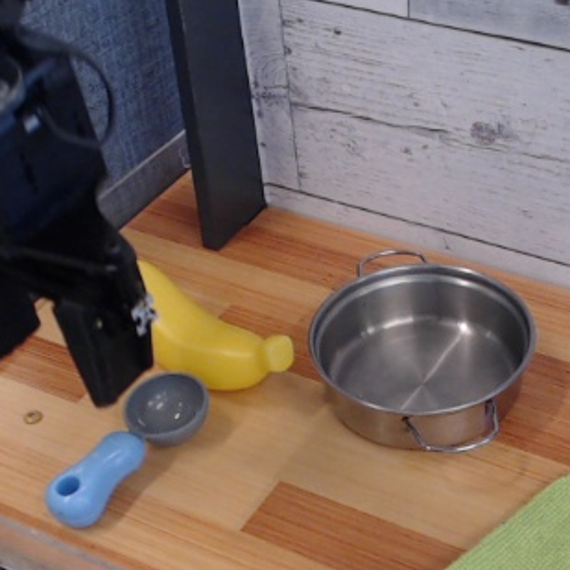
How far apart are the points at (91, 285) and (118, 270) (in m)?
0.013
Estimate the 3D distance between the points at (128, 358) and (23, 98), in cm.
9.3
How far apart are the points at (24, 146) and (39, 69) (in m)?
0.023
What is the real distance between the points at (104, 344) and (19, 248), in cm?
3.9
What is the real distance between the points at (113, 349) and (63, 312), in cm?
2.9
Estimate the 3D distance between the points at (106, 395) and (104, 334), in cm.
2.9
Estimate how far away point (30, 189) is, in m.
0.348
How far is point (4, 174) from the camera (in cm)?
33.7
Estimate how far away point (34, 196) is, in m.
0.350
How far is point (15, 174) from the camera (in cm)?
34.1
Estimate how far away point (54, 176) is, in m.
0.355
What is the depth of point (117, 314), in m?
0.357
